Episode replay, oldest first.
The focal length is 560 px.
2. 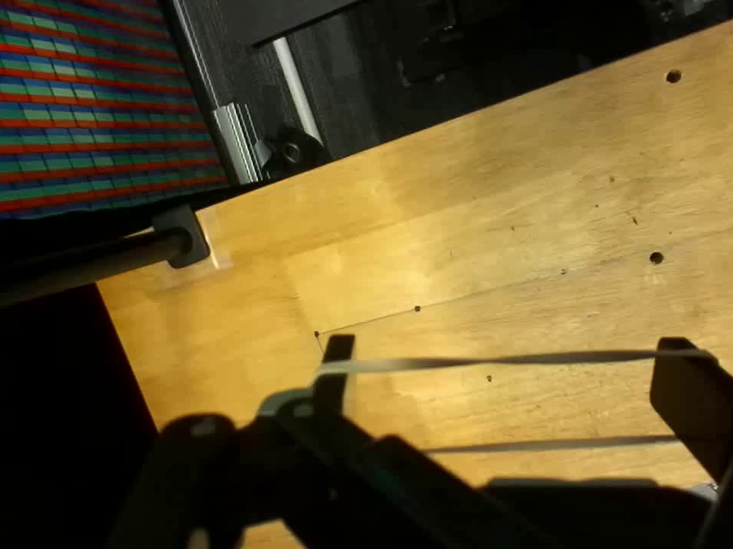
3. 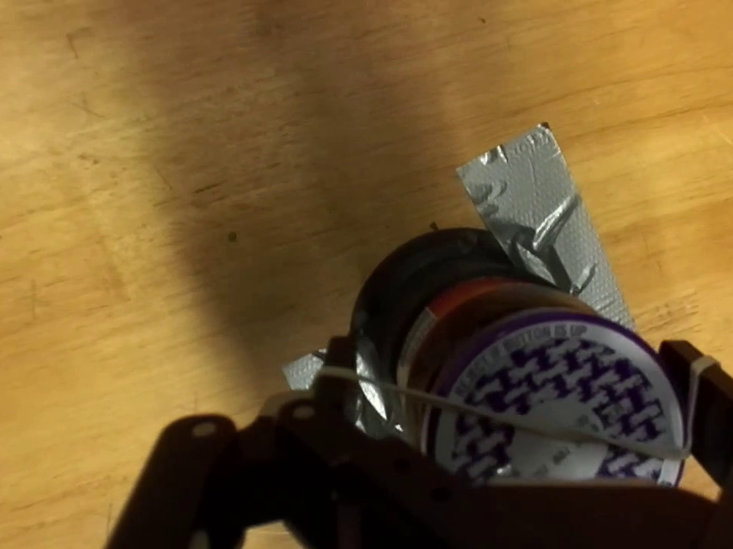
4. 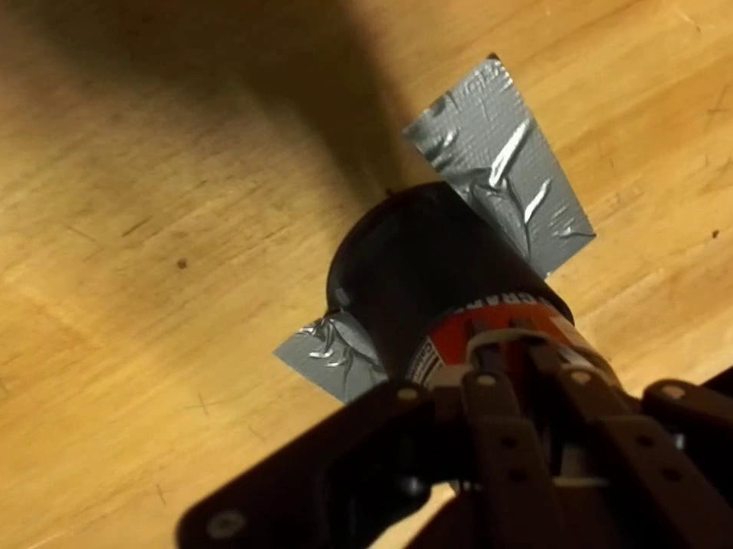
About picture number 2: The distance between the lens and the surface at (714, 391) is 4.9 inches.
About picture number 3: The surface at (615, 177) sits 10.5 inches from the camera.
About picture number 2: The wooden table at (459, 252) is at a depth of 18.5 inches.
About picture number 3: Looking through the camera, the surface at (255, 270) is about 10.4 inches away.
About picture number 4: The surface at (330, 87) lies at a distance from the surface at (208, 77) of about 1.8 inches.
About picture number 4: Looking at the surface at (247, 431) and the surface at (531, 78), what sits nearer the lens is the surface at (531, 78).
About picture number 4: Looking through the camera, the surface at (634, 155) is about 10.9 inches away.
